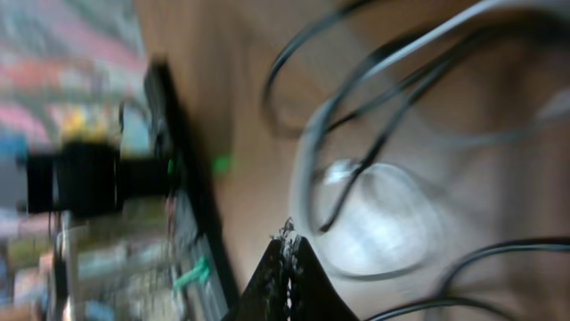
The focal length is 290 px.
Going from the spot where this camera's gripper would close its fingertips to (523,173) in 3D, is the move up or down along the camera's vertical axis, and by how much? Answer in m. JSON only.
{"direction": "up", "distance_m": 0.028}

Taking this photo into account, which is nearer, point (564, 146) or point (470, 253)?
point (564, 146)

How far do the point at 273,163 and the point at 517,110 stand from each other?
0.190m

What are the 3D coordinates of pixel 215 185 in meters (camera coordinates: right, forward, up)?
(-0.083, 0.364, -0.034)

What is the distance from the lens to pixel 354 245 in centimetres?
21.8

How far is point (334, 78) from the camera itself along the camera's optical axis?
0.751 ft

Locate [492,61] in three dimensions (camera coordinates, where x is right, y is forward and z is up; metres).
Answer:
(0.113, 0.153, 0.053)

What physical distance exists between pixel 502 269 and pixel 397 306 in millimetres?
70

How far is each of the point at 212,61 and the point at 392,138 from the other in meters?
0.259

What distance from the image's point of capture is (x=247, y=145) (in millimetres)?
314

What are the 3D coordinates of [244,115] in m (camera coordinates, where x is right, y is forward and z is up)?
(-0.041, 0.317, 0.048)

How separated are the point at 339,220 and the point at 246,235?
0.129m

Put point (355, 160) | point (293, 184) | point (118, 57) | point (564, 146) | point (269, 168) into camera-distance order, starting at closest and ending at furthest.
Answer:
1. point (564, 146)
2. point (355, 160)
3. point (293, 184)
4. point (269, 168)
5. point (118, 57)

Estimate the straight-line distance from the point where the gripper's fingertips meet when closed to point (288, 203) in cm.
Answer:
17.5

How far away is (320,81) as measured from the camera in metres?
0.240

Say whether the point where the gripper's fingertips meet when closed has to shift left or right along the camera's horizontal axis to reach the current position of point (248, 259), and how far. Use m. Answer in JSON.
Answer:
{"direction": "left", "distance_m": 0.037}

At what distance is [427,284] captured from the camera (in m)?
0.180

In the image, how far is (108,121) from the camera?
1.070m

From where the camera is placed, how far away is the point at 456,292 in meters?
0.168

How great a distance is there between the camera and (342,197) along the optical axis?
22.5cm

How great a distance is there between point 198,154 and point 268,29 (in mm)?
194

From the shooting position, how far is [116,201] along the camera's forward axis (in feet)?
1.072

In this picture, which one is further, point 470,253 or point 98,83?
point 98,83

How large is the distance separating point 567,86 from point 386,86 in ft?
0.295

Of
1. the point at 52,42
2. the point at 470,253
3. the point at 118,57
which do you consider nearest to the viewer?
the point at 470,253

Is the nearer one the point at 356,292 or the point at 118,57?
the point at 356,292

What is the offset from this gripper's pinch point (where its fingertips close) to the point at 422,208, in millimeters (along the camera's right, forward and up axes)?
(89, 86, 4)
